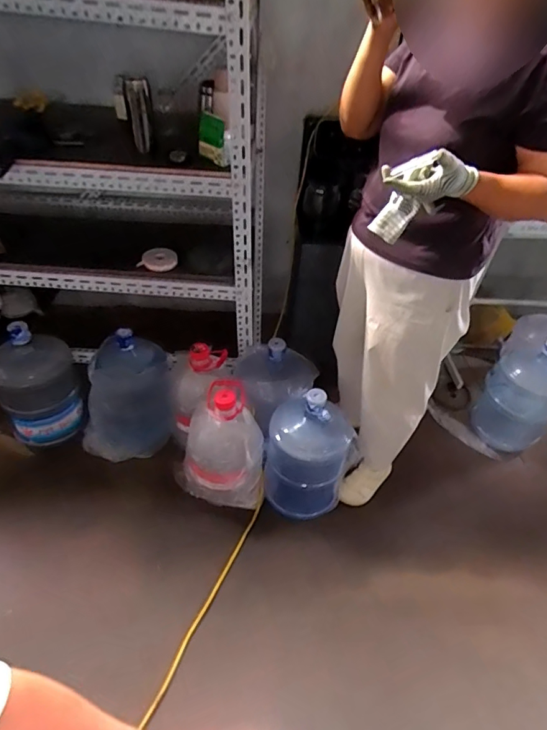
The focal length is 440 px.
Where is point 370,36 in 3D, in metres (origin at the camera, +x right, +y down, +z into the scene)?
(0.184, -0.623, 0.845)

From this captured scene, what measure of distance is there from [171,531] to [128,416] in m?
0.409

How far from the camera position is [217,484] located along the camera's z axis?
139.3 centimetres

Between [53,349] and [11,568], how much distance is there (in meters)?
0.687

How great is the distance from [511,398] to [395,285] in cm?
102.0

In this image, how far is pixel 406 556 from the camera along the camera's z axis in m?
1.409

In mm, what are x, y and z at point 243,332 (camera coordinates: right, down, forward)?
(-105, -112, 1550)

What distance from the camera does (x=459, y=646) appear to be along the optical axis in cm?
126.6

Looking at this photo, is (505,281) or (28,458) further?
(505,281)

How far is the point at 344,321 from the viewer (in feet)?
4.392

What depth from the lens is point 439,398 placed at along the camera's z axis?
6.648 ft

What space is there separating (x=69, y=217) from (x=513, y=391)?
1.865 meters

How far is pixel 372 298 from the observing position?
1126 millimetres

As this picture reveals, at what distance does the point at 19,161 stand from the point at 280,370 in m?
0.921

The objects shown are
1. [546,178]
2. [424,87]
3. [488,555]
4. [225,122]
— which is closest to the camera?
[546,178]

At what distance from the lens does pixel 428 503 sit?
1.535 meters

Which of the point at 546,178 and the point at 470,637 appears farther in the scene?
the point at 470,637

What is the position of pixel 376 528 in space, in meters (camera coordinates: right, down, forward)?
(0.345, 0.544, 1.483)

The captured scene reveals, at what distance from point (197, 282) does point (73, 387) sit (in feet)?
1.770

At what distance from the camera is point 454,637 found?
1.280 metres

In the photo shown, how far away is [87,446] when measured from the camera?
1555 mm

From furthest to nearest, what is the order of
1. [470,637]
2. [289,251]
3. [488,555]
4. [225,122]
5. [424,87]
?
[289,251] → [488,555] → [470,637] → [225,122] → [424,87]

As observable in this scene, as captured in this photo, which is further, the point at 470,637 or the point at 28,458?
the point at 28,458
